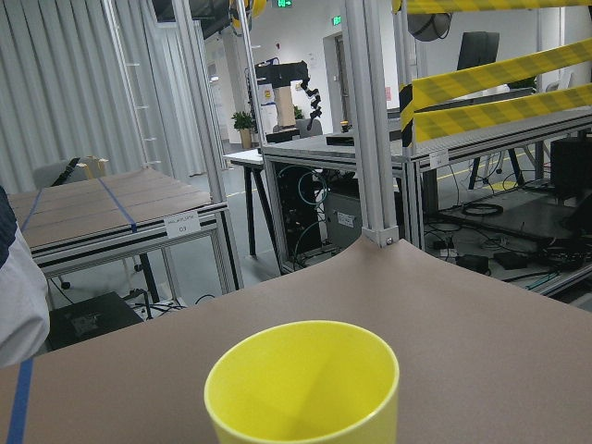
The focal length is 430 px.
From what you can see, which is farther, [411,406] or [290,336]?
[411,406]

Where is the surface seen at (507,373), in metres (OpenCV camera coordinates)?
(0.142, 0.100, 0.287)

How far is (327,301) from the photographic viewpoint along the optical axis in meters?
0.422

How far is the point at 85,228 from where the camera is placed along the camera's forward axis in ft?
3.356

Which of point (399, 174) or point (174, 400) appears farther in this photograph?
point (399, 174)

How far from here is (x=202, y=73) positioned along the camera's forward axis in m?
1.014

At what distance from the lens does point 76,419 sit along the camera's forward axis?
11.97 inches

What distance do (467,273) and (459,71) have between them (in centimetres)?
118.3

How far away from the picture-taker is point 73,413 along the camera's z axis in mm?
310

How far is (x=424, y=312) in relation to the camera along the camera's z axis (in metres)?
0.379

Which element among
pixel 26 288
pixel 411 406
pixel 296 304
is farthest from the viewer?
pixel 26 288

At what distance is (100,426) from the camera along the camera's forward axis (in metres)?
0.294

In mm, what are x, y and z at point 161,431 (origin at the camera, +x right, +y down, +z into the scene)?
(-88, 137, 282)

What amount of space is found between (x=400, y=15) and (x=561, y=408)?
4.047 feet

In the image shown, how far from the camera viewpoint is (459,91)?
1.431 metres

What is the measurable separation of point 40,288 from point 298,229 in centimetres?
195.2

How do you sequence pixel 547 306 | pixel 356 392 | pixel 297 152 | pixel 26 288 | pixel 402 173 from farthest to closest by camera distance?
pixel 297 152 > pixel 402 173 > pixel 26 288 > pixel 547 306 > pixel 356 392

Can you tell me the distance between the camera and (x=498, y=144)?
1.520m

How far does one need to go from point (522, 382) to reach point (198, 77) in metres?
0.930

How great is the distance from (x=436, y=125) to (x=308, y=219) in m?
1.313

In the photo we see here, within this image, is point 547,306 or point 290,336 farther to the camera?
point 547,306

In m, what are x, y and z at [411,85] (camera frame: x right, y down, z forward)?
(0.348, -0.419, 1.300)

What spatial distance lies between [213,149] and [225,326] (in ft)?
2.359
